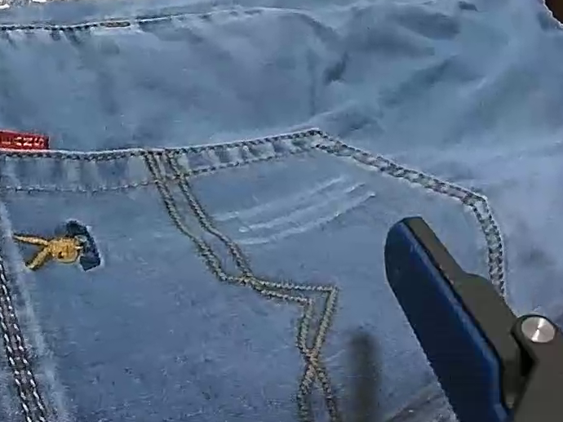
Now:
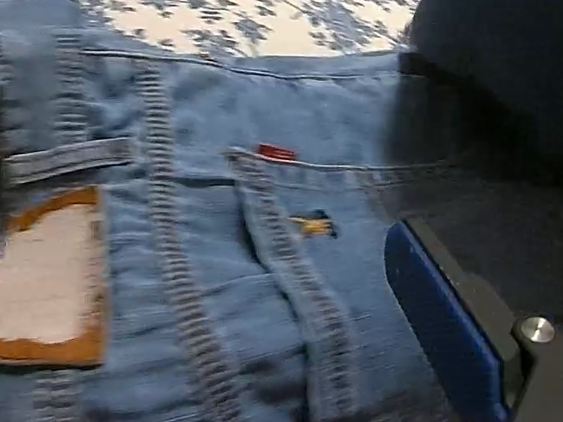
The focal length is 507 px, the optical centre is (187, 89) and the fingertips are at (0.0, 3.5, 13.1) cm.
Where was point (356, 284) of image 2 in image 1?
[109, 345]
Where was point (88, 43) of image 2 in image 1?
out of view
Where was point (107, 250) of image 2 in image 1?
out of view
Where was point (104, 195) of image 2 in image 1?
out of view
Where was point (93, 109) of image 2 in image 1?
out of view
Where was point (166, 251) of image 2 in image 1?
out of view
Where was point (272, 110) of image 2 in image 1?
[35, 78]
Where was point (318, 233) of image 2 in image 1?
[63, 261]
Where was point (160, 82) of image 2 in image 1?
out of view
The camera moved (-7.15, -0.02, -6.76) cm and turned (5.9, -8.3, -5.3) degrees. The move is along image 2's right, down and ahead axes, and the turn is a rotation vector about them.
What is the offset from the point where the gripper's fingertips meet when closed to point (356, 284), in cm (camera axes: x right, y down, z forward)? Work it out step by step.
Same point in image 1: (109, 345)
Lens distortion: too large to triangulate
Estimated depth: about 17.2 cm
Right of the camera: about 6.3 cm
Down from the camera: about 7.3 cm
From the fingertips = (right, down, depth) - fingertips = (6.3, 7.3, 17.2) - (0.0, 3.5, 13.1) = (6.3, 3.8, 4.1) cm
Between the fingers? no
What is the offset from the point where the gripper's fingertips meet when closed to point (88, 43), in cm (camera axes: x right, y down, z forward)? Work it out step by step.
Same point in image 1: out of view, so can't triangulate
Estimated depth: about 22.3 cm
Right of the camera = (x - centre x) * depth / focal length = (88 - 187) * 22.3 / 507 = -4.4 cm
Down from the camera = (y - centre y) * depth / focal length = (43 - 89) * 22.3 / 507 = -2.0 cm
From the fingertips = (right, down, depth) - fingertips = (-4.4, -2.0, 22.3) - (0.0, 3.5, 13.1) = (-4.4, -5.5, 9.2) cm
Between the fingers? no
